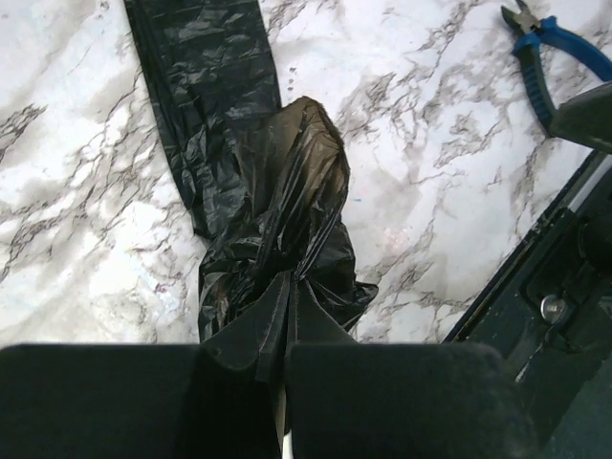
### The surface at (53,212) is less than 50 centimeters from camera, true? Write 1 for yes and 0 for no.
1

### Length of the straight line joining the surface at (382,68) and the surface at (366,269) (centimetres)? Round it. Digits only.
20

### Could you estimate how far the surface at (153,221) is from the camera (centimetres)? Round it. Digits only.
30

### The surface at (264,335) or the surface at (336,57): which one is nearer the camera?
surface at (264,335)

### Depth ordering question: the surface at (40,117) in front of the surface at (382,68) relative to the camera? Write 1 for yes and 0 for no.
1

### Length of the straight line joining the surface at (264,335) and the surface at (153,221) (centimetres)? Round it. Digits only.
25

